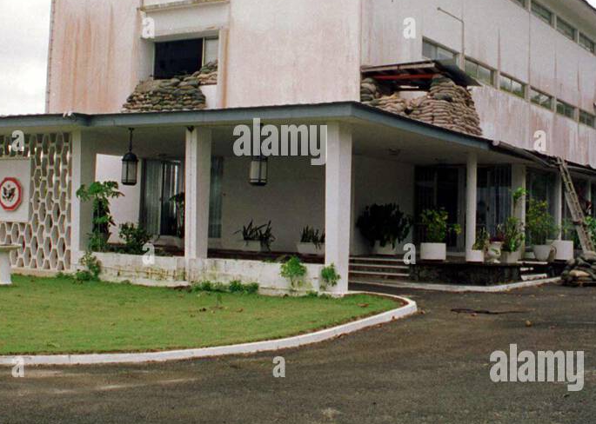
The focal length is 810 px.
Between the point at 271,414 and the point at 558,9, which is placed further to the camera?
the point at 558,9

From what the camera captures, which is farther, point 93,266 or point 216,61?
point 216,61

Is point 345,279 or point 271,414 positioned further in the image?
point 345,279

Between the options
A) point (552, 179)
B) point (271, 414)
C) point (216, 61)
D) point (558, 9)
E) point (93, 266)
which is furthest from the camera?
point (558, 9)

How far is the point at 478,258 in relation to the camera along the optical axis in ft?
62.3

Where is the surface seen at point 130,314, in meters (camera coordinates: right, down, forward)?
(-2.33, 1.41, 11.26)

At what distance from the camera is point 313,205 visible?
65.0 feet

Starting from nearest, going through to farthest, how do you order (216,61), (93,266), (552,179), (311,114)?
(311,114) < (93,266) < (216,61) < (552,179)

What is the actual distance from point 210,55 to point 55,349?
1213 centimetres

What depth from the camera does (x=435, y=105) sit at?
16887 millimetres

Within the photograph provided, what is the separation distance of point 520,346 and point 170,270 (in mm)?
7524

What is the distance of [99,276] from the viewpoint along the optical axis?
15.9m

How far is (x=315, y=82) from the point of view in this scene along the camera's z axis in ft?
57.2

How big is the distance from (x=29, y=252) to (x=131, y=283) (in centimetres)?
305

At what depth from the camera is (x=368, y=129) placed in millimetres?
14385

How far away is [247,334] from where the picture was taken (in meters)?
9.55

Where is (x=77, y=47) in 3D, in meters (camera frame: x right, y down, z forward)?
(-5.82, -4.36, 21.21)

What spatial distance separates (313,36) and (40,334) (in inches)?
402

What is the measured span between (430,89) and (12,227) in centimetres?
938

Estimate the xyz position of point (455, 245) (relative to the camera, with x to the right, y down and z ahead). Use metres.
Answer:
(4.10, 0.87, 21.33)

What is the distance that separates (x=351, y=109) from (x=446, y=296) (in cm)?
447

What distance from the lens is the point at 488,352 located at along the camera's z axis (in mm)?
9018

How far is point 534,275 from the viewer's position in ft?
63.6
